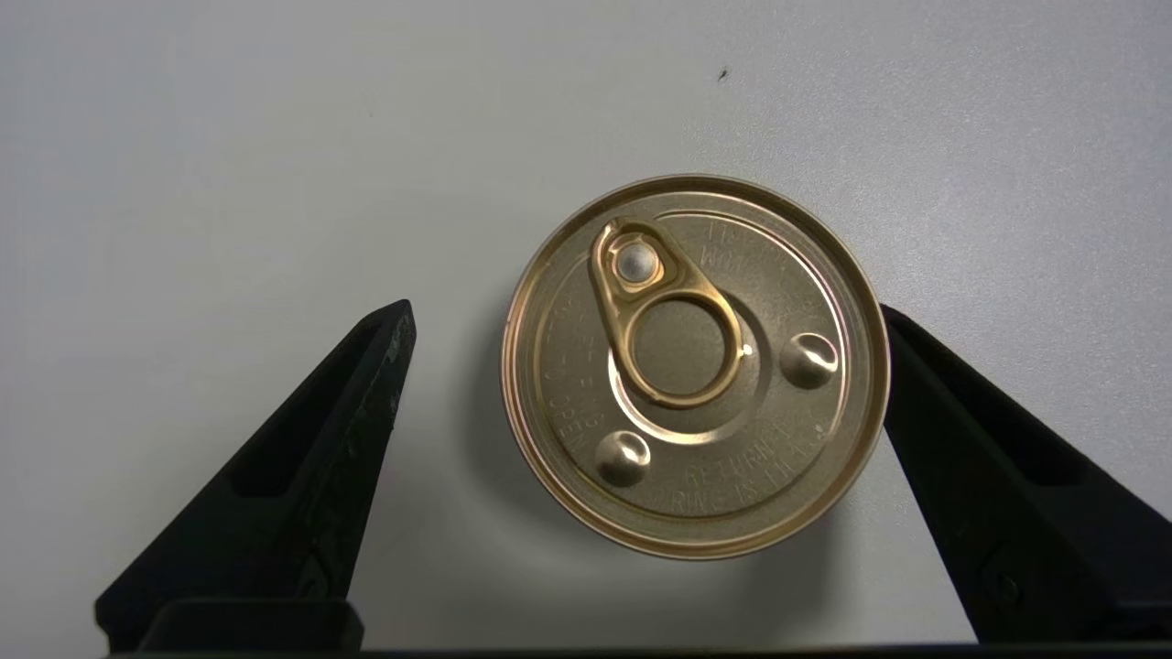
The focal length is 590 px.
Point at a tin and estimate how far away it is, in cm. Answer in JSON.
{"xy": [693, 353], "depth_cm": 10.5}
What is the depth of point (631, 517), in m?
0.10
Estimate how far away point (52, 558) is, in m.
0.15
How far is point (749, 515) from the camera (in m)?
0.10
